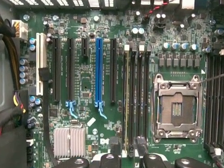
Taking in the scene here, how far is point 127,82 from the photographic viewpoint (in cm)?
24.9

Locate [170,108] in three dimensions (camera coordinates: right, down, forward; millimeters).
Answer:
(87, 35, 271)

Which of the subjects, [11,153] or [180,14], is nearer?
[11,153]

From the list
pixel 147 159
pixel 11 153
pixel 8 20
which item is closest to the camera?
pixel 147 159

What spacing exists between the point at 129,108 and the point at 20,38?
0.181 m

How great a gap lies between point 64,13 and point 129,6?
0.309 ft

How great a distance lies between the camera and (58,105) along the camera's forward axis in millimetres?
275

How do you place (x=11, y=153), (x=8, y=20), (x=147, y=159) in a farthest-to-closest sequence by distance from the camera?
1. (x=8, y=20)
2. (x=11, y=153)
3. (x=147, y=159)

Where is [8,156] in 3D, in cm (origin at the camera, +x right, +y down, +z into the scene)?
(-11.7, 8.2, 21.1)

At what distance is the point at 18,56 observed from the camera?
269mm

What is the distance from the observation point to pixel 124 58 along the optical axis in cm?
26.6

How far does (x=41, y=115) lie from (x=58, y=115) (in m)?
0.026

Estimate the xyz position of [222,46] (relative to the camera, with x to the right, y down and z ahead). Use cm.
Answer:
(16.4, -5.6, 26.8)

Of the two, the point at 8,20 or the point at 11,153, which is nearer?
the point at 11,153

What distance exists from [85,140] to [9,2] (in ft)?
0.712

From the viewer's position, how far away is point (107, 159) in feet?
0.350

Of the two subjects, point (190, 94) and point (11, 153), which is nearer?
point (11, 153)

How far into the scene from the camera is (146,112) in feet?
0.886

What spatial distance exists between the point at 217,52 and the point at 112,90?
0.158m

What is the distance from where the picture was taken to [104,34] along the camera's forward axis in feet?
0.881

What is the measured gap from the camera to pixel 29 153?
27.1cm

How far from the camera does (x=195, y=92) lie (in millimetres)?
267

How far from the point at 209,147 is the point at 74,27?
26.1 centimetres
